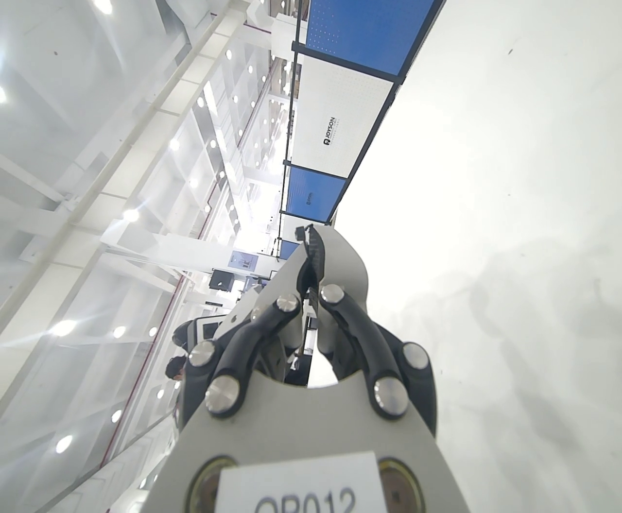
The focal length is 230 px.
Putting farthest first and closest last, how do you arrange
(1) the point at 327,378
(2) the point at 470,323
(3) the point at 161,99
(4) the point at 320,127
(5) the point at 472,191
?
(3) the point at 161,99 → (4) the point at 320,127 → (1) the point at 327,378 → (5) the point at 472,191 → (2) the point at 470,323

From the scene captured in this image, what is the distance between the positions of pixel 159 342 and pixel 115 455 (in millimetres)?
2917

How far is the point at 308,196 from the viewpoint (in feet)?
12.206

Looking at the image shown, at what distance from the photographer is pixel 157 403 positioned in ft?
22.933

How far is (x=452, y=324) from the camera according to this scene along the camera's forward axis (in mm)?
158

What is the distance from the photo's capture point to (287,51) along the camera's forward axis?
22.550 feet

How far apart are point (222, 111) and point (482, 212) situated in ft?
27.879

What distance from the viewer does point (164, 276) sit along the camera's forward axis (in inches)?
277.02

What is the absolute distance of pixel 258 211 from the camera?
24.509 ft

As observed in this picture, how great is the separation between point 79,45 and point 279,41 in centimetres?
502.7

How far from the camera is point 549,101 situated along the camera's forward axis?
0.126 metres

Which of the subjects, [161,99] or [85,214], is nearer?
[85,214]

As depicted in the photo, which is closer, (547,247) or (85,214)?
(547,247)

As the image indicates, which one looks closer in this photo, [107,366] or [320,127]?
[320,127]

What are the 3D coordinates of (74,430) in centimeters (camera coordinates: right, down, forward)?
(-545.9, 415.1, 481.6)

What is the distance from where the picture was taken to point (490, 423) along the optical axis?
0.117 metres

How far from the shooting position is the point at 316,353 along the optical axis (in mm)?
538

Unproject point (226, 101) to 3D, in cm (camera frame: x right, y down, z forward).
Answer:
(-280.7, -467.9, 692.0)

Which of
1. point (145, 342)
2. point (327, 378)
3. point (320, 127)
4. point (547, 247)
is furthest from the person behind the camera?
point (145, 342)

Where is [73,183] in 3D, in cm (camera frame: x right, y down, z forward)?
(-539.5, -143.8, 478.8)

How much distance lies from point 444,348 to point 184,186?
797.8 cm

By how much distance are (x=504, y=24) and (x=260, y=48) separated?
382.42 inches

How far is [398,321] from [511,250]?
0.415 ft
